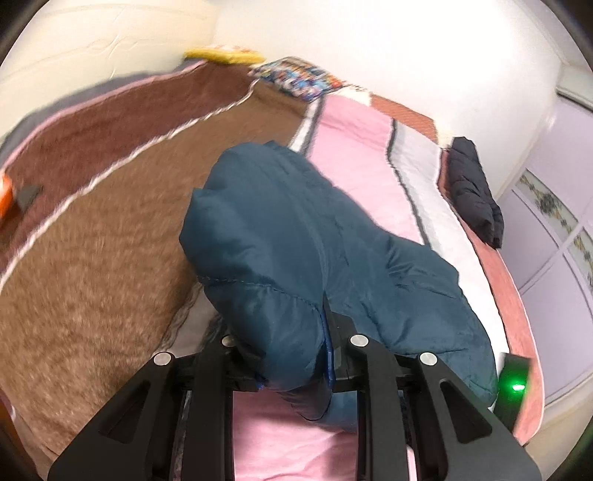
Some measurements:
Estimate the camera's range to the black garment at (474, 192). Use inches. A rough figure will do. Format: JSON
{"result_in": 31}
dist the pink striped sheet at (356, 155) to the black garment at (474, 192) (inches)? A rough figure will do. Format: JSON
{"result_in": 24}
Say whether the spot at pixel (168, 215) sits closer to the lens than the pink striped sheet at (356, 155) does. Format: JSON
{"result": true}
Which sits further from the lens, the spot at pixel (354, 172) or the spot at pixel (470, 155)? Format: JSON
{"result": "spot at pixel (470, 155)"}
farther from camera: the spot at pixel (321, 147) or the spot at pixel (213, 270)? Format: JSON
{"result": "spot at pixel (321, 147)"}
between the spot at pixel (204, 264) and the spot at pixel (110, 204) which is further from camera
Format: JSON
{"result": "spot at pixel (110, 204)"}
